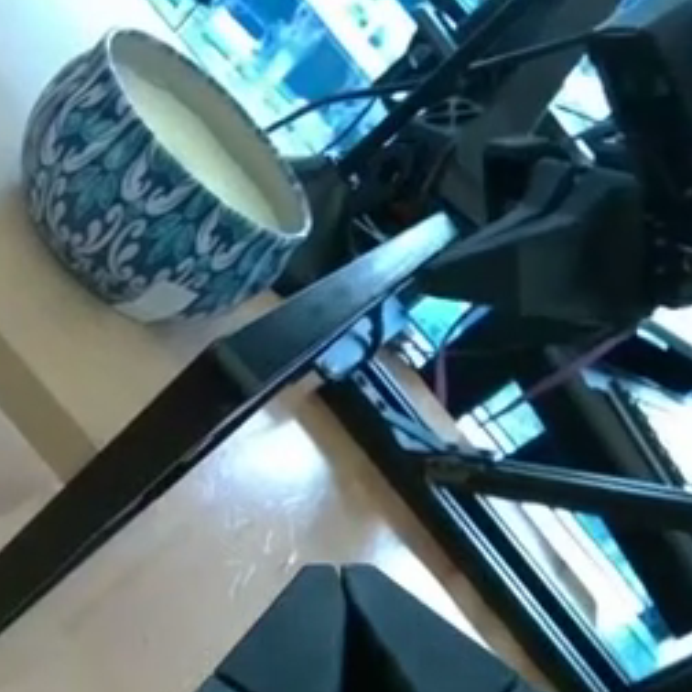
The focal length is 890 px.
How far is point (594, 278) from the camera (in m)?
0.338
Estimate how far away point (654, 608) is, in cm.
79.6
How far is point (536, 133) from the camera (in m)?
0.516
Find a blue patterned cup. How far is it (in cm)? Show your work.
Location: (166, 193)
Endpoints: (50, 85), (258, 292)
Apparent size = √((258 − 50)² + (292 − 85)²) = 293 px
Physical size ≈ 5.7 cm
Depth = focal length × physical size ÷ apparent size = 890 × 5.7 ÷ 293 = 17.3 cm
